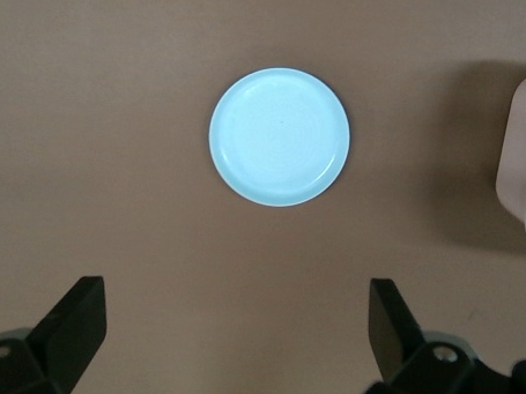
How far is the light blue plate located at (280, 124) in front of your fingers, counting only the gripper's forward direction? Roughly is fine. About 45 cm along the axis.
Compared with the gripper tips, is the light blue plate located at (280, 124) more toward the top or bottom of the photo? The light blue plate located at (280, 124) is nearer the top of the photo than the gripper tips.
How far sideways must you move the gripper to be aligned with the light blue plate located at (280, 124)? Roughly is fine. Looks like 3 cm right.
